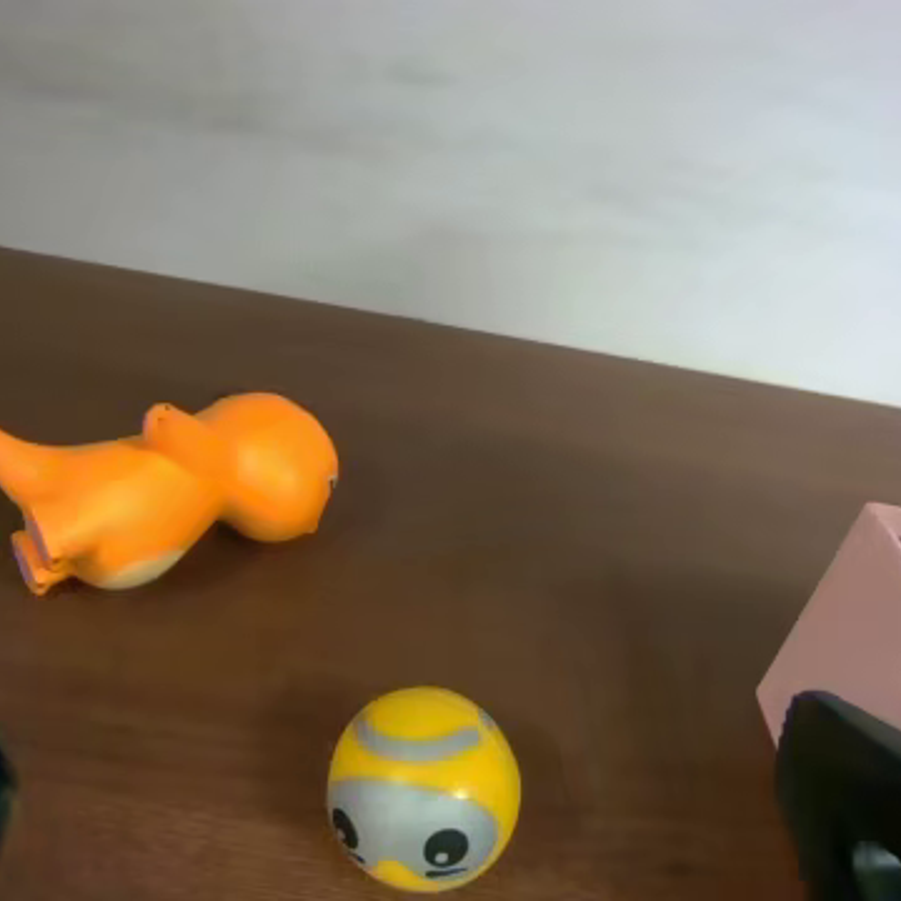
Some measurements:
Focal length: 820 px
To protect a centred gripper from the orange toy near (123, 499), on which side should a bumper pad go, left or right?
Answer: left
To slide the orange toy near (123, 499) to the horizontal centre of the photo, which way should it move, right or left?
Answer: right
